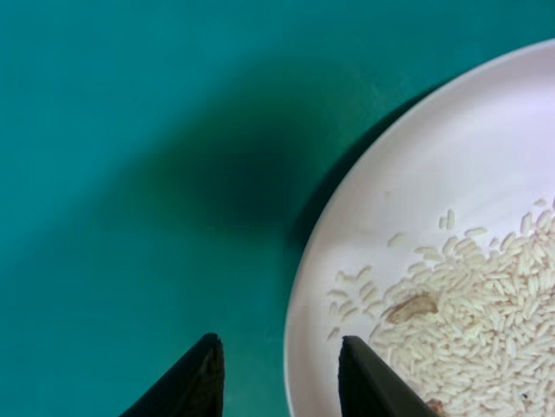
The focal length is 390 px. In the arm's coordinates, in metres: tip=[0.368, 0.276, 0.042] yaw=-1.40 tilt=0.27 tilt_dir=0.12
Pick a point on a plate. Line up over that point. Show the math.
Plate: at (547, 121)
Where the gripper would land: (277, 288)
Gap right in the picture ≈ 0.092 m
Gap up in the picture ≈ 0.061 m
Picture right, in the arm's axes = (cos(yaw), sin(yaw)) = (cos(-1.40), sin(-1.40)) = (0.170, -0.985)
Picture up, in the arm's axes = (-sin(yaw), cos(yaw)) = (0.985, 0.170)
Move = gap right × picture right + gap up × picture up = 0.092 × (0.170, -0.985) + 0.061 × (0.985, 0.170) = (0.076, -0.080) m
Target = tip + move = (0.368, 0.276) + (0.076, -0.080) = (0.444, 0.196) m
Distance to move = √(0.076² + (-0.080)²) = 0.110 m
Lined up to begin with (within 0.02 m)? 0.110 ≥ 0.02, so no
